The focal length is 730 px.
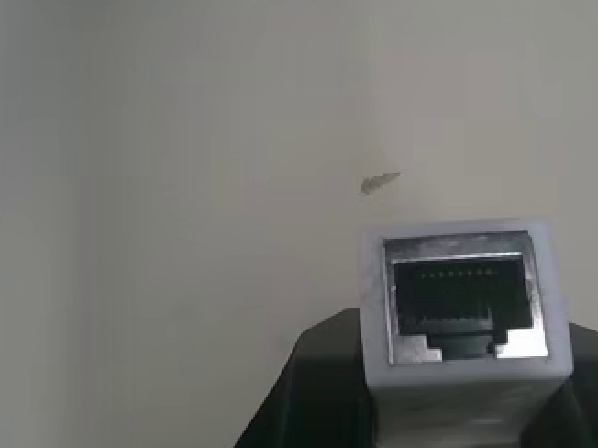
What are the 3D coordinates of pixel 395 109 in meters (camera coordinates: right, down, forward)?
(0.017, -0.020, 0.127)

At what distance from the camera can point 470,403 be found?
0.255ft

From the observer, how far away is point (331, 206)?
0.392 ft

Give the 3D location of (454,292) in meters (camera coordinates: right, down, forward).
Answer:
(0.016, 0.007, 0.075)

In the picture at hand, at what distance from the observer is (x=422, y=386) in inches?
2.84

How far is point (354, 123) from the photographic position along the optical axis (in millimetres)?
127

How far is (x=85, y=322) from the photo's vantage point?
112 millimetres

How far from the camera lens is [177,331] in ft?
0.357

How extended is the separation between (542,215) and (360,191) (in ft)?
0.098

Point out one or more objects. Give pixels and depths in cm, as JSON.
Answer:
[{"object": "white coupler", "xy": [461, 322], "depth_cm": 7.4}]

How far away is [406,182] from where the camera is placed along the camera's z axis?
0.120m

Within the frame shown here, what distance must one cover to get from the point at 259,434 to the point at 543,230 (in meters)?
0.037

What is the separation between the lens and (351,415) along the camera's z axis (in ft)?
0.229
